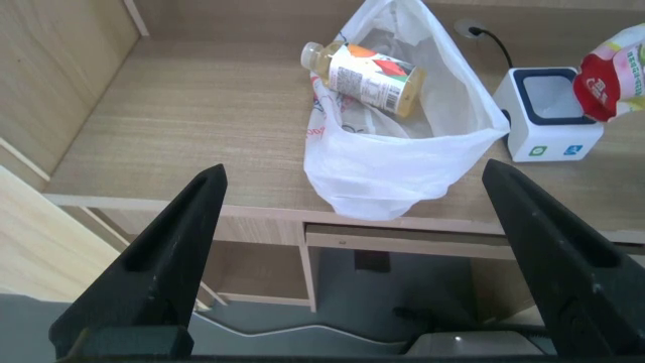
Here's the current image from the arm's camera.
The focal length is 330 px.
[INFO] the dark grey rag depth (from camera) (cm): not in view
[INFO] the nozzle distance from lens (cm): nozzle not visible
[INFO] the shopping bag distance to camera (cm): 28.9
